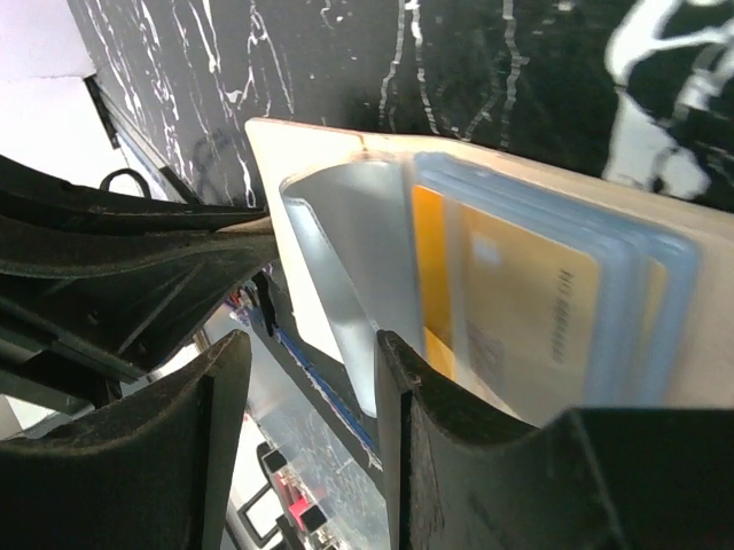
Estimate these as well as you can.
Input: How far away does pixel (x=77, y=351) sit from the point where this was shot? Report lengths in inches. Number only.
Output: 6.6
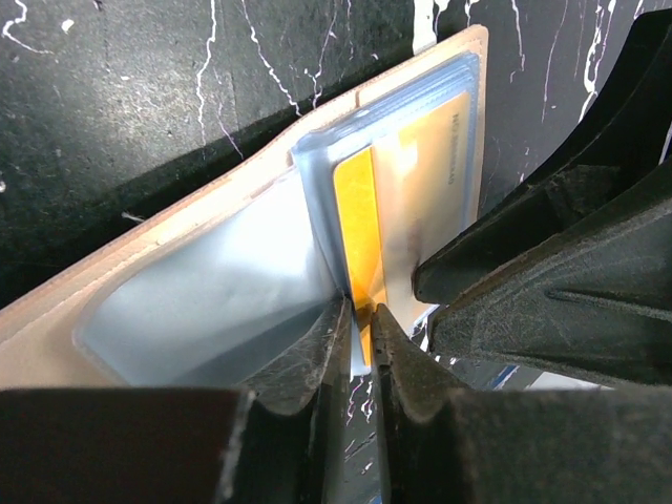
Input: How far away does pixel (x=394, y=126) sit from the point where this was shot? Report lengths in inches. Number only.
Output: 5.2
